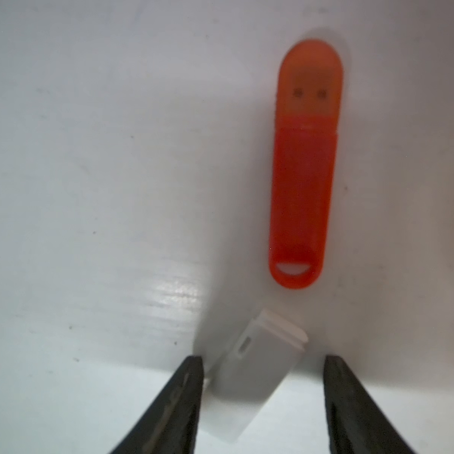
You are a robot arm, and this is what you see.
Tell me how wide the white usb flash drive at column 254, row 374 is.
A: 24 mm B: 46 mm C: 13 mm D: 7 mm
A
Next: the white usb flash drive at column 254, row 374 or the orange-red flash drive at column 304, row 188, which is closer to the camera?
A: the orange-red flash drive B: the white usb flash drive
A
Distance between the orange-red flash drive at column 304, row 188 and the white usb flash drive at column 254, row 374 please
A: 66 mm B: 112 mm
A
